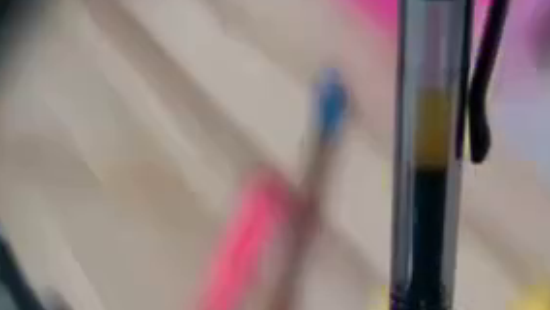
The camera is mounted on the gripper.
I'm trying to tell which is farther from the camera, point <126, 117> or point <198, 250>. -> point <126, 117>
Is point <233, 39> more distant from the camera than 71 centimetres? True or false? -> false
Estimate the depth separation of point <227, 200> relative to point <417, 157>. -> 25.8 centimetres
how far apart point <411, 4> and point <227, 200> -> 26.7 centimetres
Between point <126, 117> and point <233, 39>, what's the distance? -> 9.3 centimetres
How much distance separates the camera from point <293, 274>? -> 30.1 centimetres
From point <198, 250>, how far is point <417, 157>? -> 27.3 centimetres
